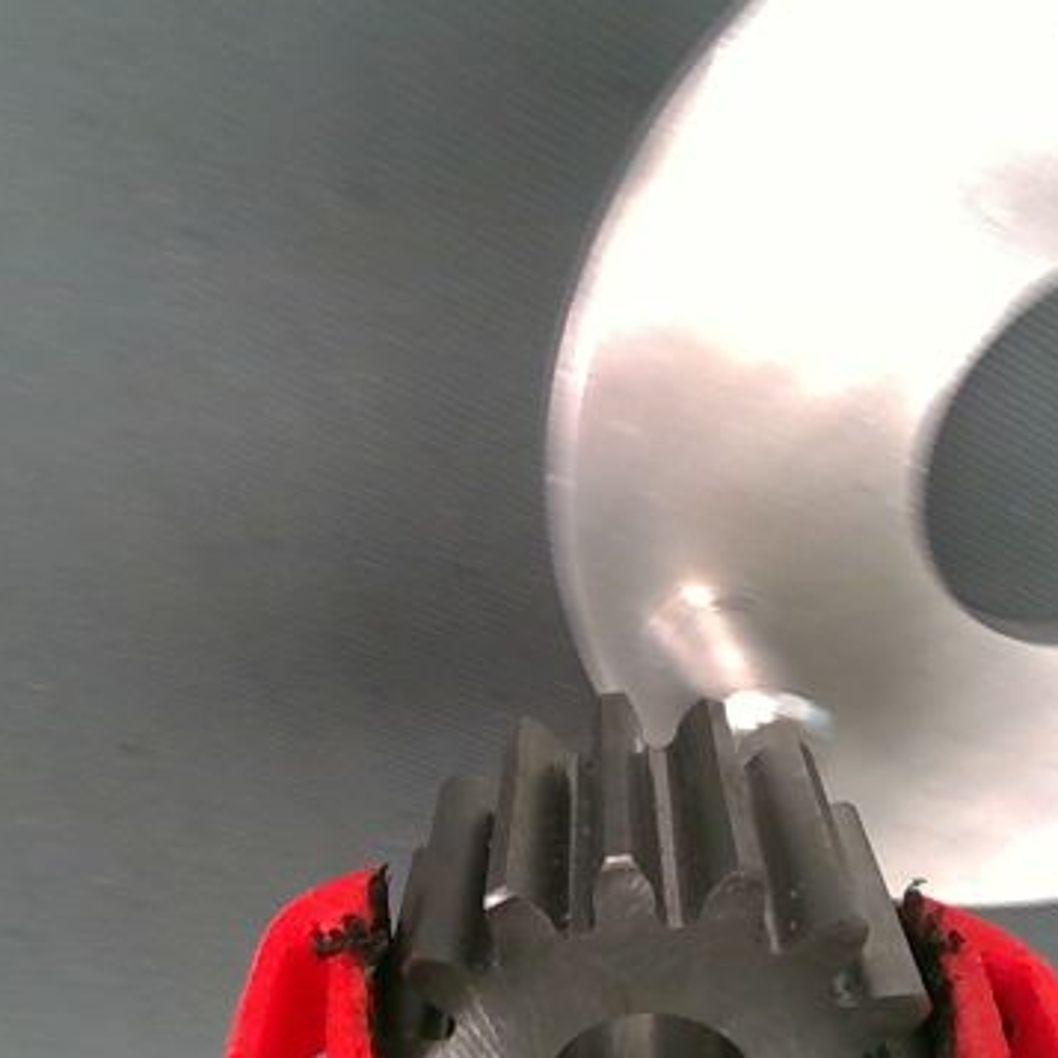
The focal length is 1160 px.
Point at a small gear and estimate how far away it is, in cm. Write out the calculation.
Pixel: (656, 943)
Edge pixels: (393, 996), (917, 977)
Span in pixels = √((917 − 393)² + (996 − 977)²) = 524 px
Physical span ≈ 3.7 cm
Depth = focal length × physical span ÷ span in pixels = 1160 × 3.7 ÷ 524 = 8.2 cm
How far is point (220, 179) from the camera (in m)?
0.129
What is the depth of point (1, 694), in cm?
15.6
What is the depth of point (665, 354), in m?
0.138
